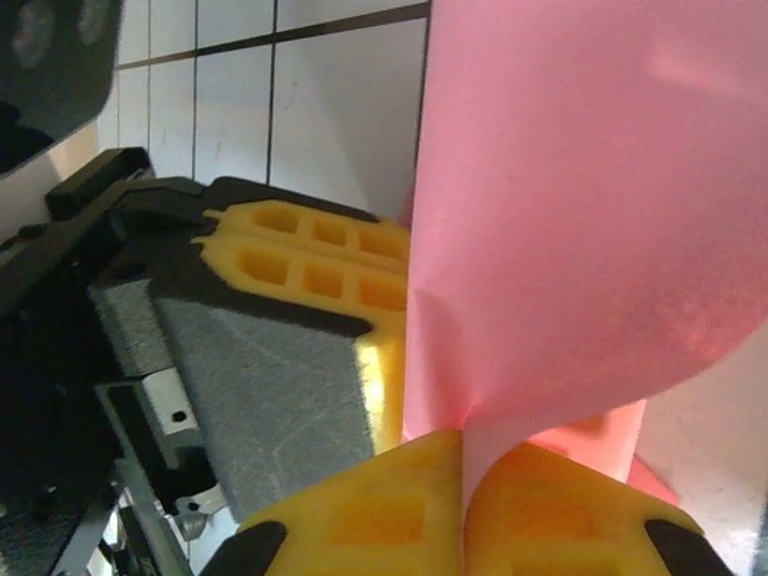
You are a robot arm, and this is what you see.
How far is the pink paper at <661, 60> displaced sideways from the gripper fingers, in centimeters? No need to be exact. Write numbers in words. Right by four centimetres
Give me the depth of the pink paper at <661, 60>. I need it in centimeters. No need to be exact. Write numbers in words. Ten centimetres
